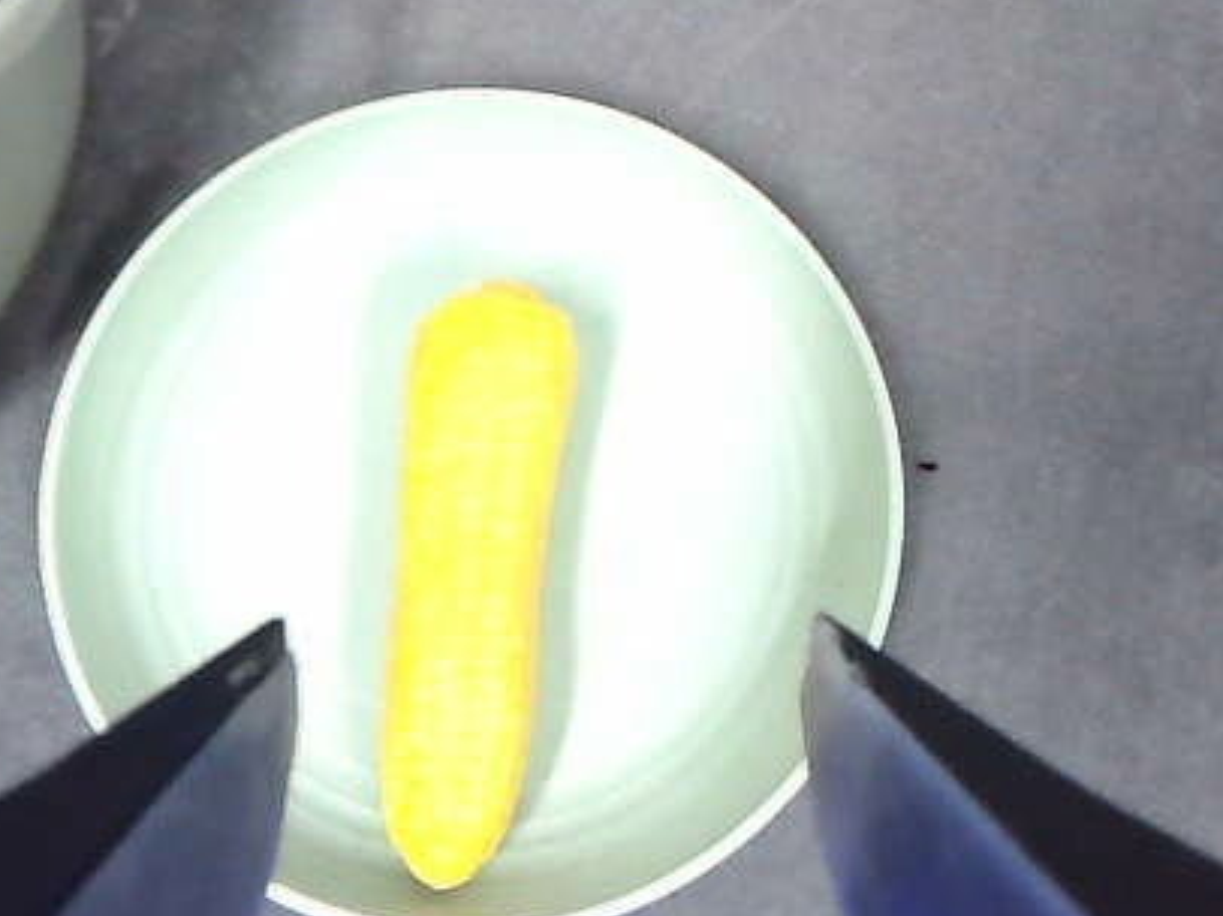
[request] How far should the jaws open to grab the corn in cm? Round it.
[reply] 3 cm
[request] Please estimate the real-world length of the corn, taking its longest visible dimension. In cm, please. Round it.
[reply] 13 cm
